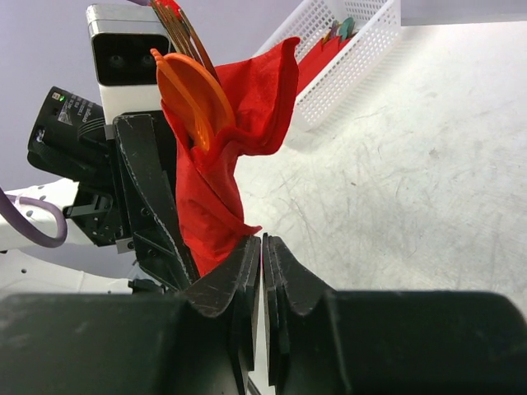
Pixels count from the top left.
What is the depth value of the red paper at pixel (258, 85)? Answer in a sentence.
The camera is 12.4 cm from the red paper at pixel (258, 85).
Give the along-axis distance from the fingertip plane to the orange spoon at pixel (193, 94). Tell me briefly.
About 3.0 cm along the axis.
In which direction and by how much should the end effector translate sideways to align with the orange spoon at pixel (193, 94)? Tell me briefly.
2.4 cm to the left, more or less.
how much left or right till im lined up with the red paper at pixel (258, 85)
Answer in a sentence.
It's 0.2 cm to the right.
